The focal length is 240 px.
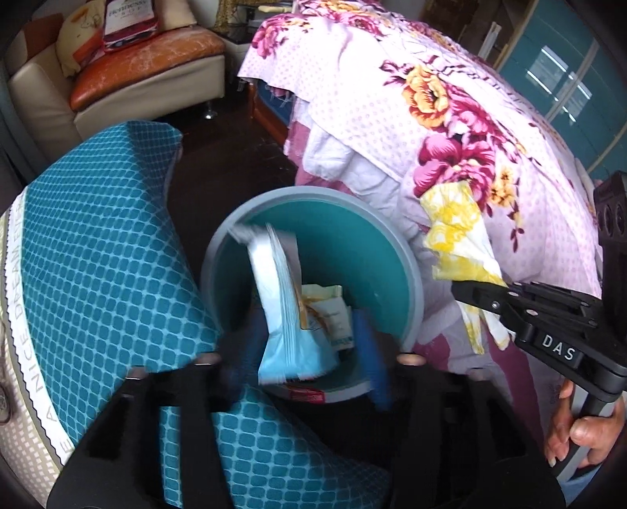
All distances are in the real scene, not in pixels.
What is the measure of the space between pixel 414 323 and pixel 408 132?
0.809 ft

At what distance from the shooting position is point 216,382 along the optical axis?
69 millimetres

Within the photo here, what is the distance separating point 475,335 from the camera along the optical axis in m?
0.142

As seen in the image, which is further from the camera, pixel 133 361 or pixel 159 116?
pixel 159 116

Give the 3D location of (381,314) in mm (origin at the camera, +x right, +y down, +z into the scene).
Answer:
(106, 85, 325)

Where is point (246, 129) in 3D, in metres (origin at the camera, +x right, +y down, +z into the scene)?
(-0.276, -0.576, 0.976)

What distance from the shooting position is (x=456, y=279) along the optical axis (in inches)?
5.34

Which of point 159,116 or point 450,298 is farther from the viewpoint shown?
point 159,116

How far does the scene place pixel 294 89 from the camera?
41.5cm

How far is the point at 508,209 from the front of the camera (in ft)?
0.679

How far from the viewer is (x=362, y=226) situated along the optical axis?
30.8 cm

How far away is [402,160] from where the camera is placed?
1.005ft

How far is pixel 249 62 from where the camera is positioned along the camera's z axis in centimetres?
46.3

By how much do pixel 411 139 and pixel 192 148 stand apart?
3.031 ft

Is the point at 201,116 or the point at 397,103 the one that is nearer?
the point at 397,103

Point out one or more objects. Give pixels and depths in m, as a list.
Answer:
- teal bin (372, 261): 0.328 m

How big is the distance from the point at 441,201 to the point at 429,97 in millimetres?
216

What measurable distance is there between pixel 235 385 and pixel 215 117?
124.0cm
